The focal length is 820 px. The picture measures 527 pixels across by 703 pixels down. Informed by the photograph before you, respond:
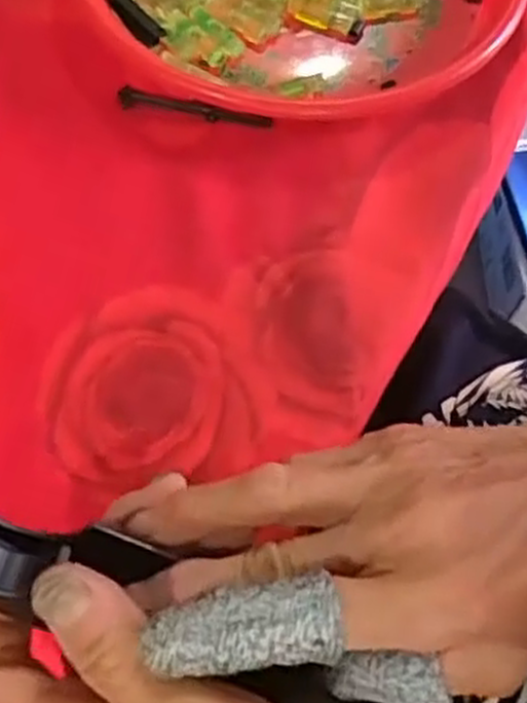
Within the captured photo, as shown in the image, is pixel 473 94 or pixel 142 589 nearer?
pixel 142 589

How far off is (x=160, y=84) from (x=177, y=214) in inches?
2.73

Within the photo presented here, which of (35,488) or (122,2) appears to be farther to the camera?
(122,2)

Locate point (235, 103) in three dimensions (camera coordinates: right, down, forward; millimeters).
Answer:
(-13, -118, 377)

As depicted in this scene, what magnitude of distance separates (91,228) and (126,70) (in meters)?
0.085

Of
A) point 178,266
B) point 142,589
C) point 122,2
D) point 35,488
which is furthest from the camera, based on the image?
point 122,2

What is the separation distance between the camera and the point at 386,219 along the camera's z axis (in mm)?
384

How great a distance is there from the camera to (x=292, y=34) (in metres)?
0.420

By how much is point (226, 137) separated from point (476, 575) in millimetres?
238

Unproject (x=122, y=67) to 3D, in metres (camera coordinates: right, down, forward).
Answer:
(-0.071, -0.141, 0.392)

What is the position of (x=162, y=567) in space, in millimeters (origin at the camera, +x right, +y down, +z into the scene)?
(-31, 65, 270)

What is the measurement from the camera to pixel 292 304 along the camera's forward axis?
362 mm

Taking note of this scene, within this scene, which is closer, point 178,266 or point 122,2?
point 178,266

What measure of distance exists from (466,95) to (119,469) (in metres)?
0.245

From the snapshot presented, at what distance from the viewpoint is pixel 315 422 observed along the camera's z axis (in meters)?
0.347

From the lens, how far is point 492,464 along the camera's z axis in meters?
0.275

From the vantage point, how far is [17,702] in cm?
25.9

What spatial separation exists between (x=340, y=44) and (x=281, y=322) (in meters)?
0.167

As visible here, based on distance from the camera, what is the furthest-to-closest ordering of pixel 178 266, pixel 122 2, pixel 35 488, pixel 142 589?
1. pixel 122 2
2. pixel 178 266
3. pixel 35 488
4. pixel 142 589

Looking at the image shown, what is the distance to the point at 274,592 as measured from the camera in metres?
0.235

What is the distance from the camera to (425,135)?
400 mm

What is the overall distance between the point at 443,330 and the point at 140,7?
0.812 feet

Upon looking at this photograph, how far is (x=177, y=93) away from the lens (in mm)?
389
